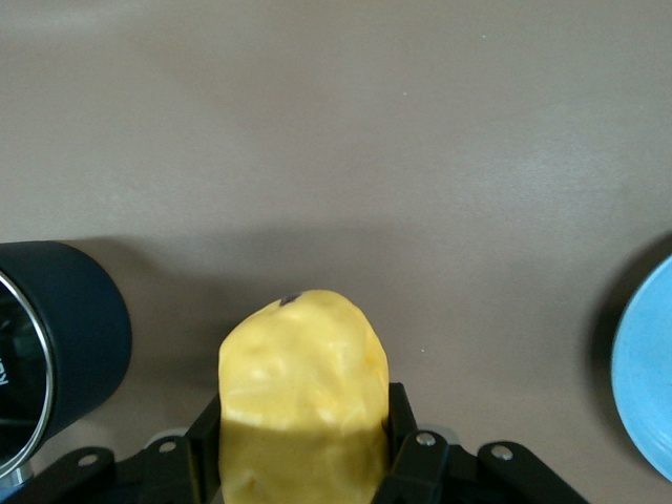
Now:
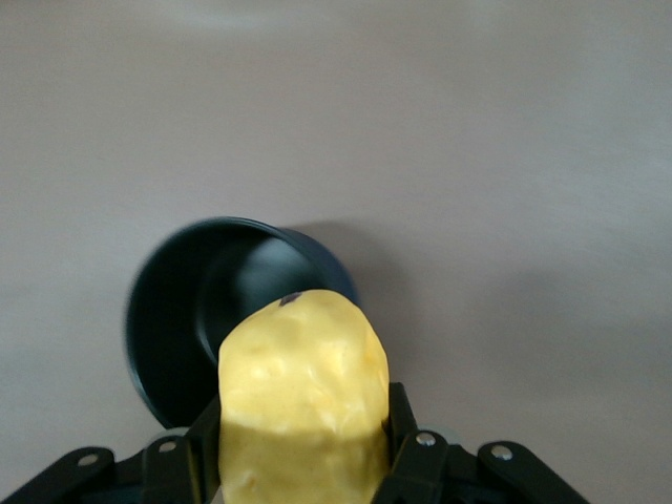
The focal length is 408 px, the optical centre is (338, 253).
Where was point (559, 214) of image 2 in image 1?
[303, 240]
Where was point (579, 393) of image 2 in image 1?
hidden
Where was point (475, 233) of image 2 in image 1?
[229, 254]
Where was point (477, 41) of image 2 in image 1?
[232, 61]
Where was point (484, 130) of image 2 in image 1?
[238, 153]
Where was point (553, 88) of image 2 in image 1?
[300, 115]
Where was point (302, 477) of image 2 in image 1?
moved
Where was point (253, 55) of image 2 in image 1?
[18, 52]
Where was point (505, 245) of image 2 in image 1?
[256, 267]
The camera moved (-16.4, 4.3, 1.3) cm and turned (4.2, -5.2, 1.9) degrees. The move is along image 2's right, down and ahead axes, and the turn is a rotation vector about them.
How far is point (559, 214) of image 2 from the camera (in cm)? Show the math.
Same point in image 1: (303, 240)
Lens distortion: small
Without the rotation = (303, 240) rotated by (-4.2, 5.2, -1.9) degrees = (340, 270)
Parallax in x = 340 - 559 = -219 px
Pixels from centre = 340 - 338 = 2 px
Depth = (focal length * move right - pixels from centre * move ahead) / parallax = (408 * (-16.4) - 2 * 1.3) / (-219) = (-6691.2 - 2.6) / (-219) = -6693.8 / (-219) = 30.6 cm
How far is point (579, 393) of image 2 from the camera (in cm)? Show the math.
Same point in image 1: hidden, so can't triangulate
Estimated depth ≈ 30.3 cm
